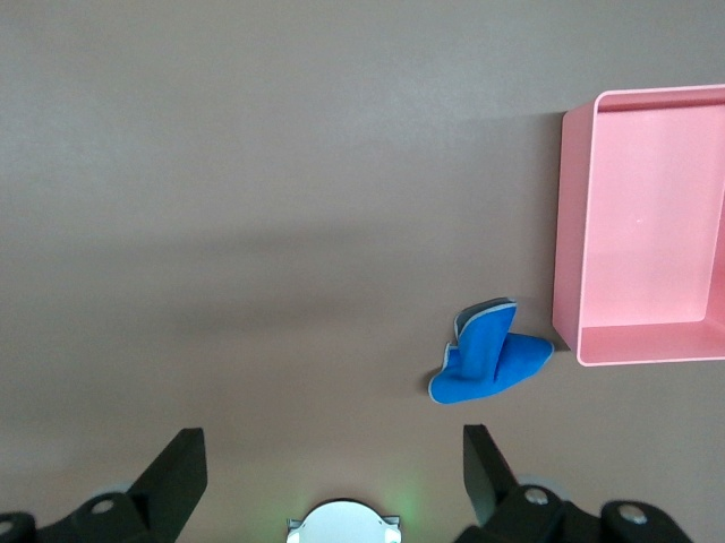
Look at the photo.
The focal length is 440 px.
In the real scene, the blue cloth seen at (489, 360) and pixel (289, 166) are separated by 36.8 cm, point to point.
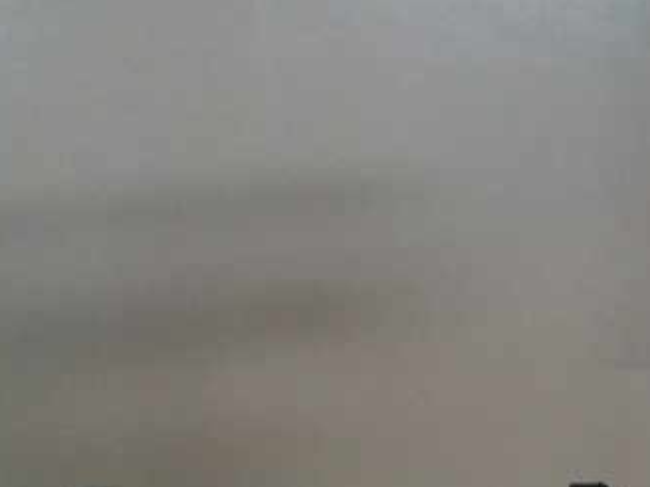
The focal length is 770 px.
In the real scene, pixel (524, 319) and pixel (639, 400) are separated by 12.9 cm, point to point.
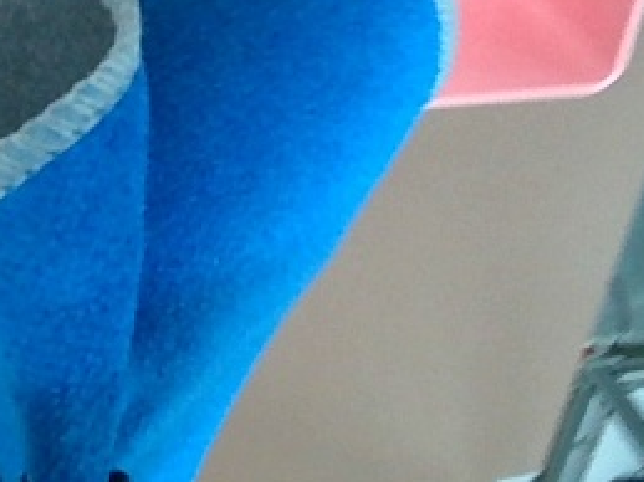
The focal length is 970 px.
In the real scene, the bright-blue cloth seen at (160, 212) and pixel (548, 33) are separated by 39.1 cm, point to point.
